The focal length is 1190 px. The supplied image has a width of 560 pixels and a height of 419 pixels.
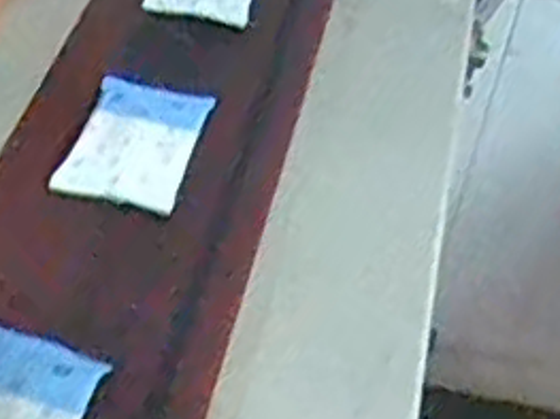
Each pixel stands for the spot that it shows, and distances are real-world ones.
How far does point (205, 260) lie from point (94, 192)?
0.091m

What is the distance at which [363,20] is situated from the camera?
1.322 meters

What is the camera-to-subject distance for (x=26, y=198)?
81.9 cm

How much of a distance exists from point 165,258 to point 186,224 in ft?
0.090

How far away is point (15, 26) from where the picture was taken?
3.042 feet

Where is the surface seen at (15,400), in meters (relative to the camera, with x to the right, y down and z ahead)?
(-0.151, 0.110, 0.671)

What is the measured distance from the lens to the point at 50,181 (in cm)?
81.9

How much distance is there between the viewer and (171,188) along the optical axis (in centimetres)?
82.3

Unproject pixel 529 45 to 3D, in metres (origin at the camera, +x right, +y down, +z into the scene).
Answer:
(0.285, -0.189, 1.420)

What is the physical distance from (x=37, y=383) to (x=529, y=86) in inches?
36.75

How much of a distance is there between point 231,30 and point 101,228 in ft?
0.795

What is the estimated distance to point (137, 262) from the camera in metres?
0.814

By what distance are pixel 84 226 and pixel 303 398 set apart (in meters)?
0.215

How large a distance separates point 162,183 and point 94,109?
91 millimetres

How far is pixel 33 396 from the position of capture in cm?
67.7

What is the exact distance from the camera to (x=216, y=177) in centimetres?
86.2

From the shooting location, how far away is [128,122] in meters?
0.875

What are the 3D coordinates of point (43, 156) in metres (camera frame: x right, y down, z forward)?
(-0.164, -0.037, 0.818)

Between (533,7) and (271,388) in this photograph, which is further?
(533,7)
